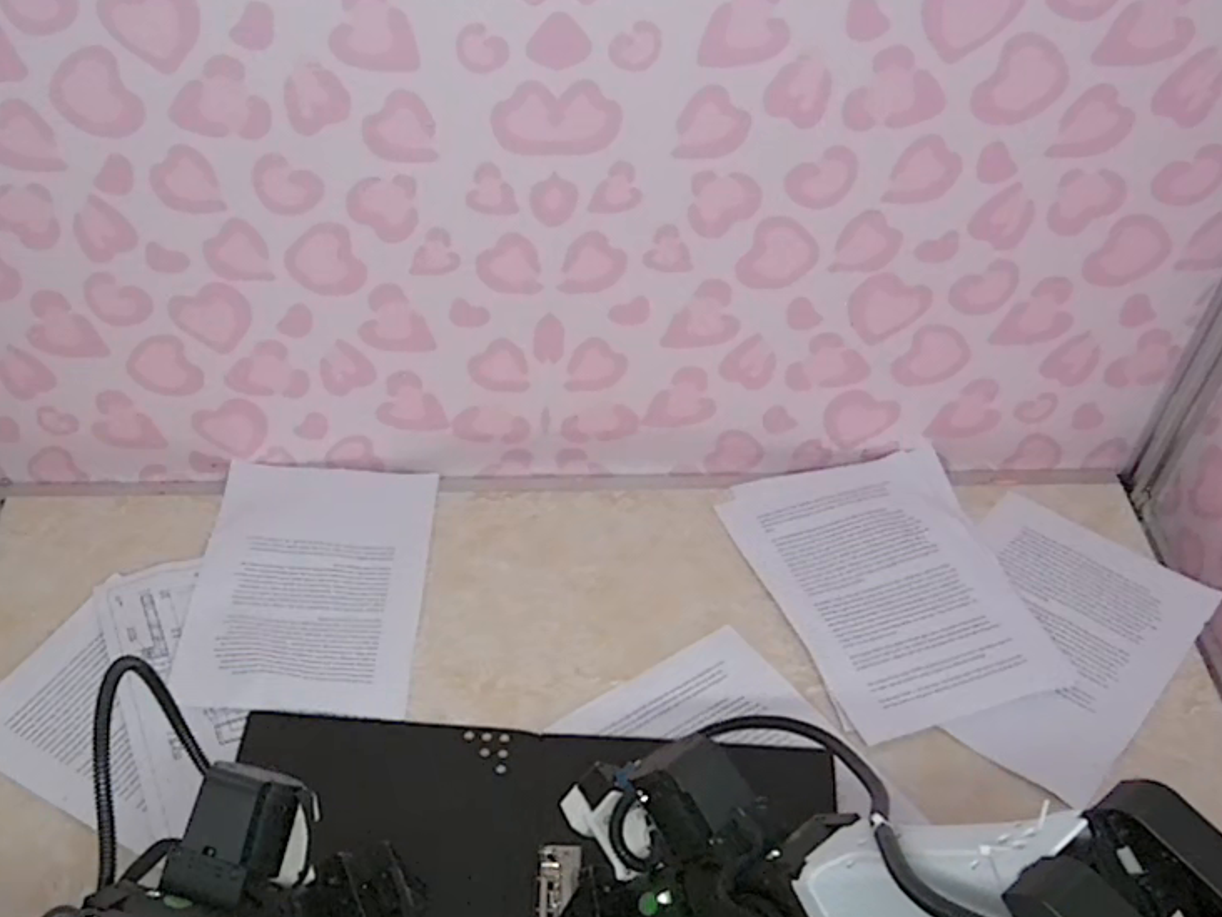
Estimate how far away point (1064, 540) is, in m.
1.192
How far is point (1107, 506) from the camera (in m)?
1.219
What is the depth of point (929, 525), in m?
1.196
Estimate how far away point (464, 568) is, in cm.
117.0
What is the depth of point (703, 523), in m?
1.204
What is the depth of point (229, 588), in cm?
115.5
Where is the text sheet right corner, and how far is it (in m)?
(1129, 623), 1.118 m
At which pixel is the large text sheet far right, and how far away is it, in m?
(890, 583), 1.153 m
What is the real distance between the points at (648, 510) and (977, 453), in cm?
33.7
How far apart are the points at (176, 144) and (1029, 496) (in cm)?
85.5
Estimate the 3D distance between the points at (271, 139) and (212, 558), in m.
0.388
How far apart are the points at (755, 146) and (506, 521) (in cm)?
40.7
